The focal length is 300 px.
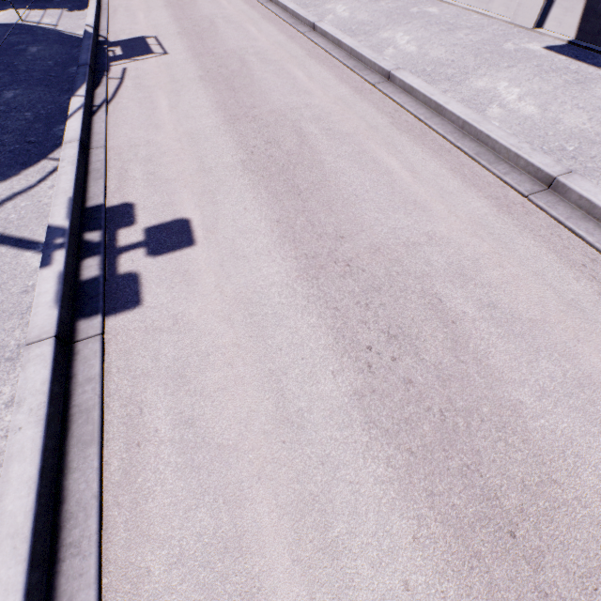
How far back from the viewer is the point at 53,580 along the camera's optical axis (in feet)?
7.93

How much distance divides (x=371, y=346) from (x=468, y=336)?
114 cm

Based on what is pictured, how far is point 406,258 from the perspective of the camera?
425cm

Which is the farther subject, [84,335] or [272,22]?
[272,22]

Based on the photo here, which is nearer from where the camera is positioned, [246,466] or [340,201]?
[246,466]

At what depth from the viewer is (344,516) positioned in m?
2.60

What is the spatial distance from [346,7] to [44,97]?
11.6m

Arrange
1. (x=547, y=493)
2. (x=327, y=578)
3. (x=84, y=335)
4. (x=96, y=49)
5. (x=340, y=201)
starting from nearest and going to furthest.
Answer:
(x=327, y=578) → (x=547, y=493) → (x=84, y=335) → (x=340, y=201) → (x=96, y=49)

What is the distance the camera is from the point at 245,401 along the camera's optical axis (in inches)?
127

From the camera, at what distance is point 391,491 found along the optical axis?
2686mm

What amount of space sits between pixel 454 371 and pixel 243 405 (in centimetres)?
232

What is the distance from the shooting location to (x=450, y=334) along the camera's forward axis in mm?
3537

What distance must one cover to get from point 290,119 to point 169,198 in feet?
11.4

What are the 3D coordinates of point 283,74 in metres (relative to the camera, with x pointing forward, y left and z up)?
(8.45, 0.49, 6.35)

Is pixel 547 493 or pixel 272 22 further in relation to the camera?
pixel 272 22

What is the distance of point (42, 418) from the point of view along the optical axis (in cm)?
296

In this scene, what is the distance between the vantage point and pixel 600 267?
3.97 metres

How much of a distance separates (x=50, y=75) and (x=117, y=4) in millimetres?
9209

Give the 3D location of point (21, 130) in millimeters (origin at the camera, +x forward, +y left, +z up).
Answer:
(7461, 6936, 4232)

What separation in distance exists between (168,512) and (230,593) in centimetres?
82

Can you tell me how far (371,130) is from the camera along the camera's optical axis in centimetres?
637

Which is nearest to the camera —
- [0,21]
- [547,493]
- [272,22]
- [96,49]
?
[547,493]

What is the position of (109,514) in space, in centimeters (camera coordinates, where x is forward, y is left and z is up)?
(271, 173, -193)
